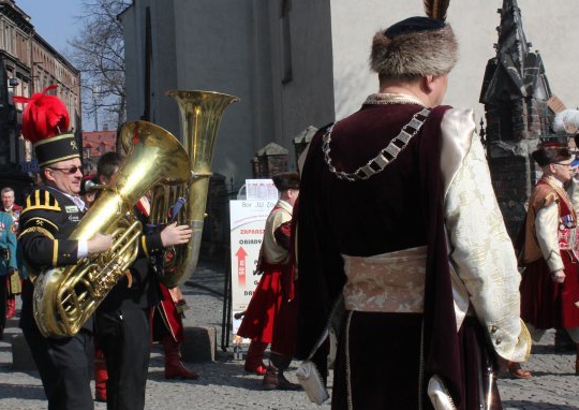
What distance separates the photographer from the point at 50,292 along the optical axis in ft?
17.6

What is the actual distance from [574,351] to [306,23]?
14.9 metres

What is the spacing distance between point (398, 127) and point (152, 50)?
36.4 m

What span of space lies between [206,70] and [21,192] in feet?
147

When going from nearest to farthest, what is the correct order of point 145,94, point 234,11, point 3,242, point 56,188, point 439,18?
point 439,18 < point 56,188 < point 3,242 < point 234,11 < point 145,94

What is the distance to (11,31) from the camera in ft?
238

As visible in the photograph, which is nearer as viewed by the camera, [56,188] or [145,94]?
[56,188]

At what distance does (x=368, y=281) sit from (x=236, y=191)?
1993 centimetres

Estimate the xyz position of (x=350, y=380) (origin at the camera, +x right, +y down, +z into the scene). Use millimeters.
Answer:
(218, 632, 3614)

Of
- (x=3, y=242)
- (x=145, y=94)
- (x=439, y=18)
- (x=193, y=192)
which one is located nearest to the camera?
(x=439, y=18)

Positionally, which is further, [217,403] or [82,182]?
[217,403]

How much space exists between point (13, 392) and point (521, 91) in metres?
7.63

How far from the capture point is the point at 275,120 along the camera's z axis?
2849 centimetres

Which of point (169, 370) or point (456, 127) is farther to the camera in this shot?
point (169, 370)

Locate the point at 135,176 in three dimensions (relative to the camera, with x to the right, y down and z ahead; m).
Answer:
(-0.93, -0.17, 6.04)

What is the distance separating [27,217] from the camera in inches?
220

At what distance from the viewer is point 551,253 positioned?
8.50m

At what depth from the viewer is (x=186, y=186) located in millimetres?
6832

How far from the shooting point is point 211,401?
326 inches

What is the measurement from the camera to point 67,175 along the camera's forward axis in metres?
5.80

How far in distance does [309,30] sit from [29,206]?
1812 centimetres

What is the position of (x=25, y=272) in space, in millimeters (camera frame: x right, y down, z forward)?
(-1481, 375, 5607)

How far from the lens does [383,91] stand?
365 centimetres
